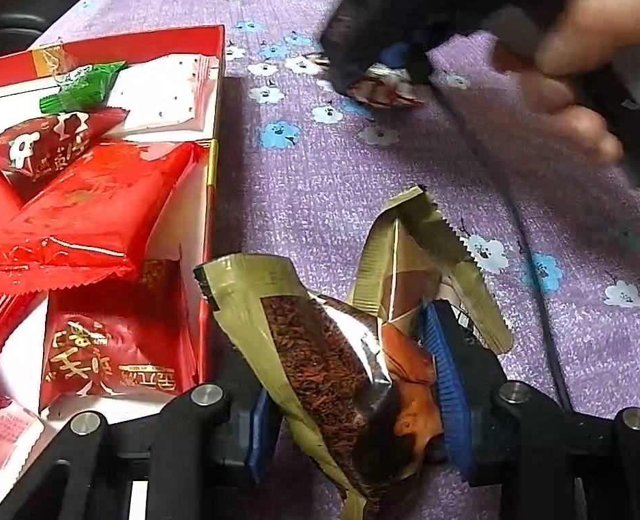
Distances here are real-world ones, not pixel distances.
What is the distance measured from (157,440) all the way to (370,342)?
0.170 ft

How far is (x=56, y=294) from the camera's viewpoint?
0.361ft

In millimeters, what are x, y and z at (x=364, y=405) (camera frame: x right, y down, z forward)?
(9, 32, 88)

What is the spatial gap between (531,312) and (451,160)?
9.0cm

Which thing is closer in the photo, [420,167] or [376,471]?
[376,471]

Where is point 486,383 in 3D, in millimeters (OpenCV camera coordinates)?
(35, 27, 83)

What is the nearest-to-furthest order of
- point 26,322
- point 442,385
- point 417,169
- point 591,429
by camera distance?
1. point 591,429
2. point 442,385
3. point 26,322
4. point 417,169

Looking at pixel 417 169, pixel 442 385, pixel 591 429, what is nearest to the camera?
pixel 591 429

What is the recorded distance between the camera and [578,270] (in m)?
0.16

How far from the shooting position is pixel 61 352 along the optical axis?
0.339 ft

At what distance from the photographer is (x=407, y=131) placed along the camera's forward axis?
0.701 ft

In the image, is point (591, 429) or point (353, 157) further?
point (353, 157)

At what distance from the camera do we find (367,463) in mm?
87

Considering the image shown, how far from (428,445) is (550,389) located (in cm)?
6.6

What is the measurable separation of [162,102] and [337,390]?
0.531 feet

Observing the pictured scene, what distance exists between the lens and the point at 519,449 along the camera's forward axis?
62 mm

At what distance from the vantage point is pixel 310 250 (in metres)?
0.17

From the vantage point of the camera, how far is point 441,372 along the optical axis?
0.307ft

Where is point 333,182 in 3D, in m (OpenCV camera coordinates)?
(0.006, -0.035, 0.189)

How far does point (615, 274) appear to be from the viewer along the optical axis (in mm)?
161

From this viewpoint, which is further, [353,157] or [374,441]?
[353,157]

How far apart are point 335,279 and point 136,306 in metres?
0.07

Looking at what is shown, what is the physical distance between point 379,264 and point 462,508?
0.08 metres
